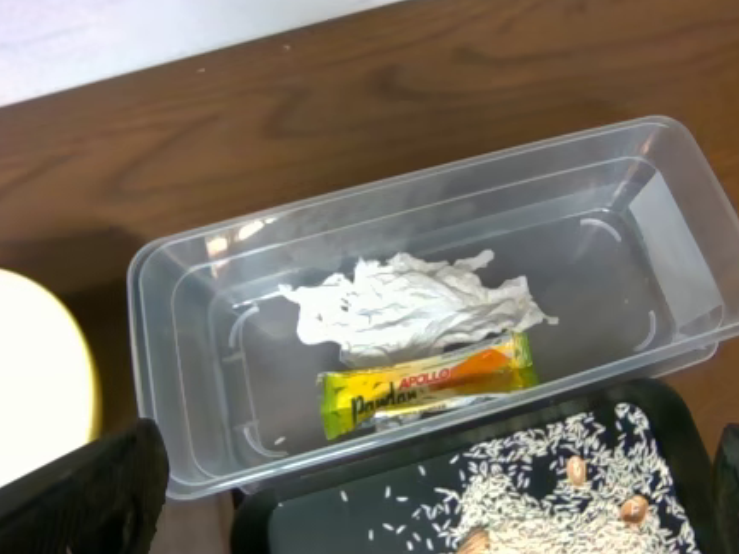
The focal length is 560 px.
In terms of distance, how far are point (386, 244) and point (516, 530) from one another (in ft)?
0.65

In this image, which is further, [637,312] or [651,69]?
[651,69]

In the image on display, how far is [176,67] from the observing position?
18.90 inches

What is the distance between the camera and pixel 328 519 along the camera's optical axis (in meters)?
0.35

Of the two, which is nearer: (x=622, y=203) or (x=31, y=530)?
(x=31, y=530)

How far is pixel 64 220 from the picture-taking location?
17.21 inches

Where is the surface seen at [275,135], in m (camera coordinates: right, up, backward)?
(-0.073, 0.112, -0.449)

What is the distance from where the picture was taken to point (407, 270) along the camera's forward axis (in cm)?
37.4

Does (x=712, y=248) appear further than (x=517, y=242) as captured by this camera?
No

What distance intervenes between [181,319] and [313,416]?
103 mm

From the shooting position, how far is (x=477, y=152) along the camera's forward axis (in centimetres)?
42.8

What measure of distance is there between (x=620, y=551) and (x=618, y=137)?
0.25 metres

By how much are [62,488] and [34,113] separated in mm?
488

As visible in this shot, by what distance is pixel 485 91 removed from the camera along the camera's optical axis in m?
0.45

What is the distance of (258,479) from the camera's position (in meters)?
0.27

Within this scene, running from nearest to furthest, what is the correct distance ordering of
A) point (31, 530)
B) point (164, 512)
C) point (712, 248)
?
point (31, 530) < point (712, 248) < point (164, 512)

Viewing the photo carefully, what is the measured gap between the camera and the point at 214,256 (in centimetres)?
32.7

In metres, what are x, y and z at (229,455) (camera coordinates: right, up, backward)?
(-0.080, -0.104, -0.333)

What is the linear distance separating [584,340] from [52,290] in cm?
37.6

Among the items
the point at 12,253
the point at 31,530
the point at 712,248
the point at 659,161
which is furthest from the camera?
the point at 12,253

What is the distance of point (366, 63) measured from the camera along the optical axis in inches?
18.37

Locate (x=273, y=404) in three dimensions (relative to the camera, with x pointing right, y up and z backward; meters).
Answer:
(-0.061, -0.083, -0.370)

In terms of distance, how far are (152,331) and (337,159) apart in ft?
0.67
